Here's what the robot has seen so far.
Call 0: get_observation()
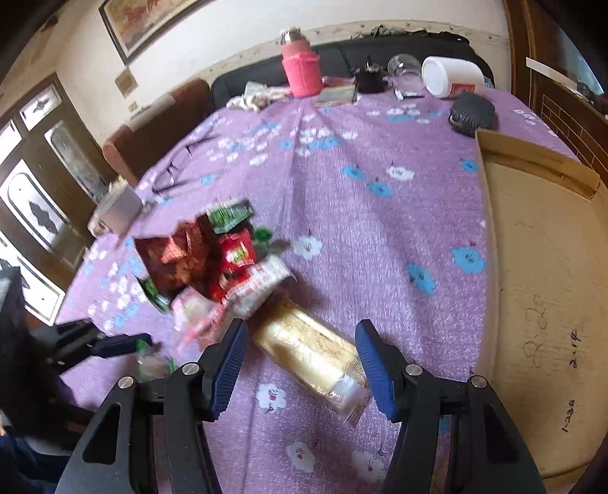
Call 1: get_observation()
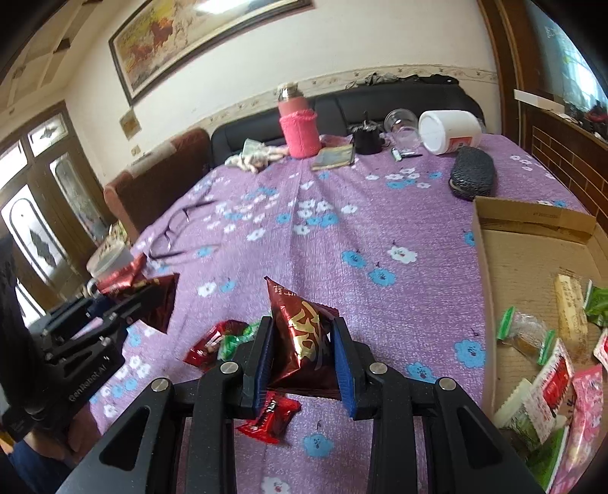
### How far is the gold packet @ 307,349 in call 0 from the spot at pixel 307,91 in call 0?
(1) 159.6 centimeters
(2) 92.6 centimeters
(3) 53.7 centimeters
3

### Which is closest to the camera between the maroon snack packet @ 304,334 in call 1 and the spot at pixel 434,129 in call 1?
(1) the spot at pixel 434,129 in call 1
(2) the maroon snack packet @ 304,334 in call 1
2

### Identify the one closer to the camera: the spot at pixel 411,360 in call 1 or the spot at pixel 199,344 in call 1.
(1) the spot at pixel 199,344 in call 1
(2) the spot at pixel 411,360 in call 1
2

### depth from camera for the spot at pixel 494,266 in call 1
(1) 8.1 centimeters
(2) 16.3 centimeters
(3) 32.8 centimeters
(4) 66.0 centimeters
2

